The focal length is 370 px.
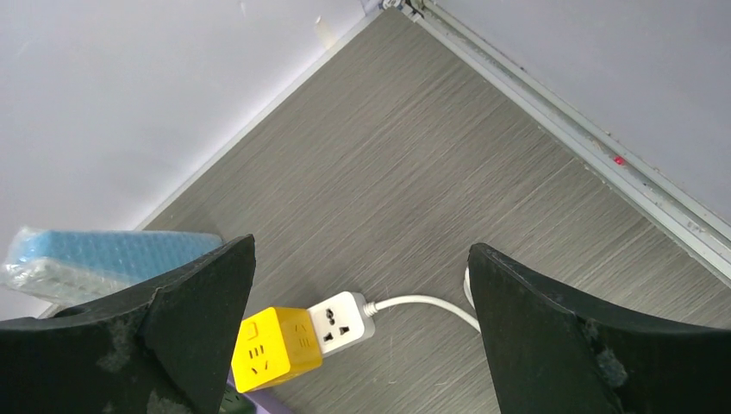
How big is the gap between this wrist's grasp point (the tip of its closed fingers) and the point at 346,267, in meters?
0.281

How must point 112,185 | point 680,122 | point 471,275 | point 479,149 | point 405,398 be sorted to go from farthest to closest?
point 112,185
point 479,149
point 405,398
point 680,122
point 471,275

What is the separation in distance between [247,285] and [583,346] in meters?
0.114

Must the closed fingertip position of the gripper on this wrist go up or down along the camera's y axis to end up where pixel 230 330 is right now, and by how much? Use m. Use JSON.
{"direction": "down", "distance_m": 0.025}

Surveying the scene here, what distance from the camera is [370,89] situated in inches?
19.12

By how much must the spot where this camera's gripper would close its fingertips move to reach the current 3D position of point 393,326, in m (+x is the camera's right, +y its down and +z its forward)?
(0.030, 0.106, 0.236)

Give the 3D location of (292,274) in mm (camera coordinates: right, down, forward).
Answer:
(-90, 80, 447)

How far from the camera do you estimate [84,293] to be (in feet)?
1.107

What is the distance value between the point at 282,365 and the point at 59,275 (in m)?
0.205

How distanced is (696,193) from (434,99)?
0.882ft

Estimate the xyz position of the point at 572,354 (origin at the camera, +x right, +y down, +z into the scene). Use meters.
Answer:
(0.041, 0.030, 0.075)

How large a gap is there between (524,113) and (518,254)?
0.155 m

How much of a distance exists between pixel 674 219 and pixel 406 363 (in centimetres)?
27.8

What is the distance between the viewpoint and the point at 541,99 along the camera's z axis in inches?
15.85

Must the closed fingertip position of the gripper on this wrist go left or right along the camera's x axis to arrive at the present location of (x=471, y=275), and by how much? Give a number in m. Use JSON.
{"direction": "right", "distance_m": 0.044}

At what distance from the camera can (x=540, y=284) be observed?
99mm

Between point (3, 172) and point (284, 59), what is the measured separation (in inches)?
14.17

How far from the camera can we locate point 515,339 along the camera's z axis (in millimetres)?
103

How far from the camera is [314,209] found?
0.464 metres

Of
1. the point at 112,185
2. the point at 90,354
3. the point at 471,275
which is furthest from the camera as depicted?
the point at 112,185

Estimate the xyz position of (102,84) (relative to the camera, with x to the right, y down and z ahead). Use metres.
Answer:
(-0.300, -0.139, 0.417)

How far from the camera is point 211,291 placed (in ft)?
0.362

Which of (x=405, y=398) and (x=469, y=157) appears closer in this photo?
(x=405, y=398)

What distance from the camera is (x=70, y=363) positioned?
0.058 m

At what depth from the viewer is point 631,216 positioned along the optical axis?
0.338 meters

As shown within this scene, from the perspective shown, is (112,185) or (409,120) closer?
(409,120)

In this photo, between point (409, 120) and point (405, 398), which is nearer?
point (405, 398)
